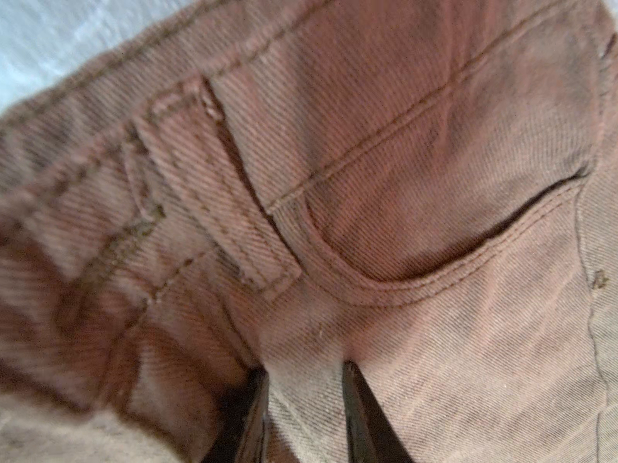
How far away from the viewer does pixel column 125, row 297 sit, in cm? Digits only. Answer: 7.6
For the log: distance between the pocket seen at column 460, row 240 and pixel column 199, row 186, in cm? Digits only. Answer: 9.7
What's the range from the camera to the pocket seen at column 460, row 240, in cm? Digits only. Answer: 10.4
What's the camera's distance to pixel column 574, row 114, in cm? Digits only. Answer: 10.0
I want to know how far pixel column 191, row 407 is from the camera. (Unit: cm) Digits only. Answer: 8.8
